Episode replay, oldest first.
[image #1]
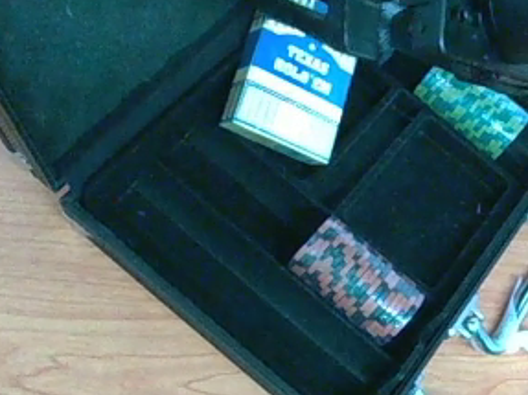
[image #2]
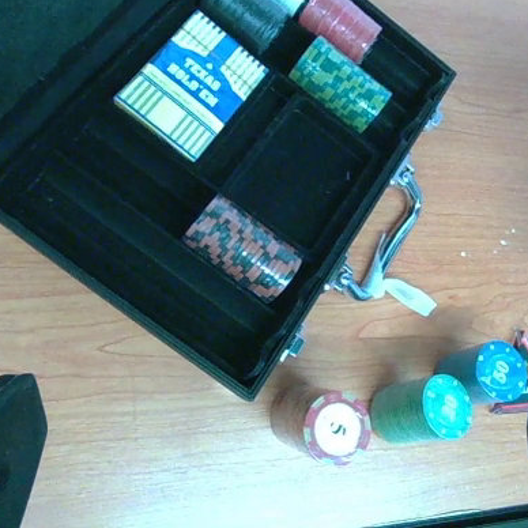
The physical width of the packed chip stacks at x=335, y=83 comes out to 36mm.
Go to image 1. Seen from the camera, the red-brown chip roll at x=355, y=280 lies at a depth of 387mm.
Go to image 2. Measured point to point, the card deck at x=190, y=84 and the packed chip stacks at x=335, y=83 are 101mm apart.
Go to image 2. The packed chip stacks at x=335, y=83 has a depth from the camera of 374mm.
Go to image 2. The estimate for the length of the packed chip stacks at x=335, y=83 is 68mm.
